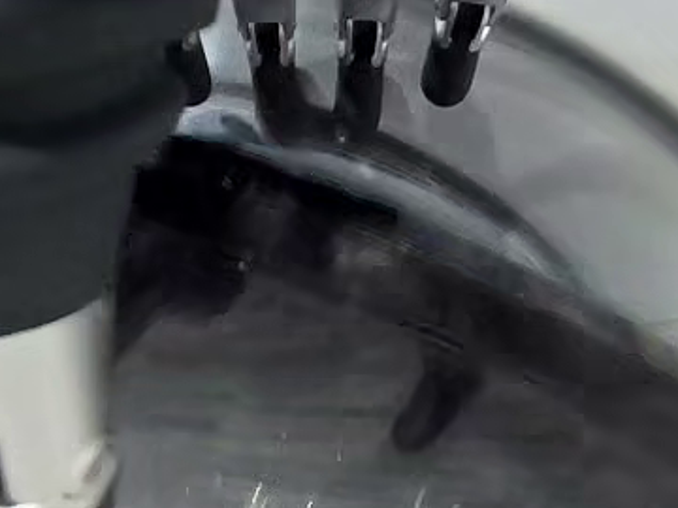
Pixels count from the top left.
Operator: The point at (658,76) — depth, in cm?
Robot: 15.3 cm or so.
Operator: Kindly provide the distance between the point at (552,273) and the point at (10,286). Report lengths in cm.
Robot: I'd say 16.9 cm.
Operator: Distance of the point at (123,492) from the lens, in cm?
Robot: It's roughly 25.5 cm from the lens.
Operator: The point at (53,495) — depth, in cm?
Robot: I'd say 8.1 cm.
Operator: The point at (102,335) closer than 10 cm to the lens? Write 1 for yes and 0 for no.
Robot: 1
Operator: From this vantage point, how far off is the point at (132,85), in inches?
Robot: The depth is 2.4 in.
